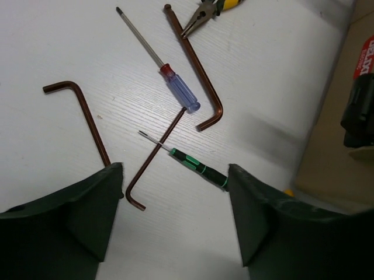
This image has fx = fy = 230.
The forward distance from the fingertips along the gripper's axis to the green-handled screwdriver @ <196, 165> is 0.09 meters.
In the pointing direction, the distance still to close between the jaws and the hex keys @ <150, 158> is 0.09 meters.
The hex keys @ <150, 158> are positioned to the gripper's left.
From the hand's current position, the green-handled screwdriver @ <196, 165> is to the right.
